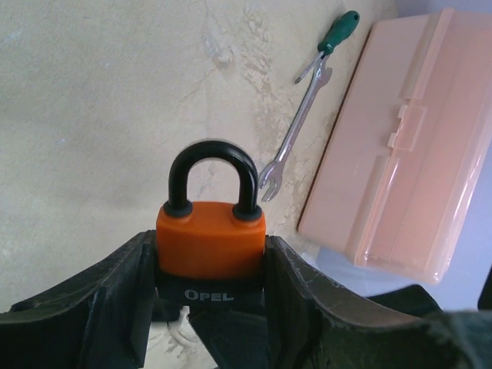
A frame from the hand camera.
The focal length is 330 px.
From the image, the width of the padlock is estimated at 4.1 cm.
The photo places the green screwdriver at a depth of 44.7 cm.
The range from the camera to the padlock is 12.4 cm.
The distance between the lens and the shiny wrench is 42.5 cm.
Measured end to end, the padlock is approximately 6.5 cm.
